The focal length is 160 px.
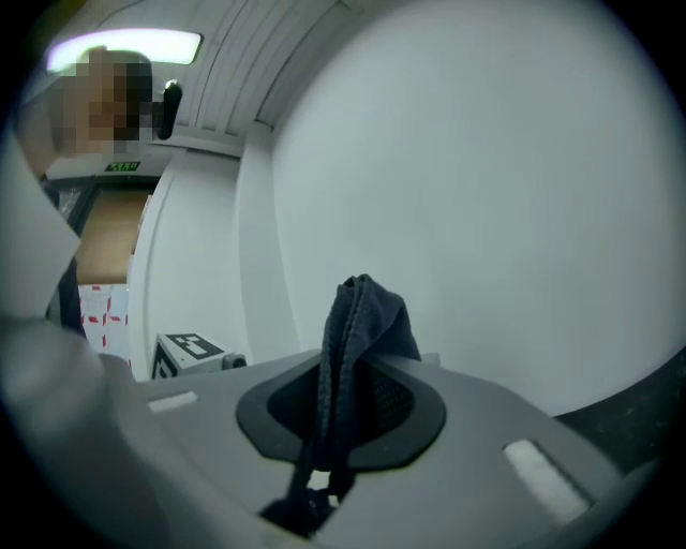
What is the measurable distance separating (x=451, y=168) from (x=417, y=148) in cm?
9.7

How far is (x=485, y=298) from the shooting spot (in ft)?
0.672

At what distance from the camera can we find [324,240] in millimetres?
504

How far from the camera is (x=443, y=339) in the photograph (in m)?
0.250

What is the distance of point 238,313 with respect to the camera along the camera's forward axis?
0.607 m

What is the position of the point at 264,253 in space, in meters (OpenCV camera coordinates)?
(-0.371, -0.085, 0.703)

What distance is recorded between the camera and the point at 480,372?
7.68 inches

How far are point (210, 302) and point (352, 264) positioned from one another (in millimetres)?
809

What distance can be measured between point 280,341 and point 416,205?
2.100 feet

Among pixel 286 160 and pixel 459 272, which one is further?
pixel 286 160

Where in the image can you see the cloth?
(359, 321)

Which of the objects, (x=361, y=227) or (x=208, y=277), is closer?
(x=361, y=227)

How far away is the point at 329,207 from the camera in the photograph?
1.612ft

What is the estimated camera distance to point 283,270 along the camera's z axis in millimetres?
726

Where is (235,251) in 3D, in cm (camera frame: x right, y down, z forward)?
(-51.2, -9.6, 67.5)

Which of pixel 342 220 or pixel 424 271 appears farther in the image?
pixel 342 220

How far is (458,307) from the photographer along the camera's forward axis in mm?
236

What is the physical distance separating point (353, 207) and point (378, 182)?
0.094m
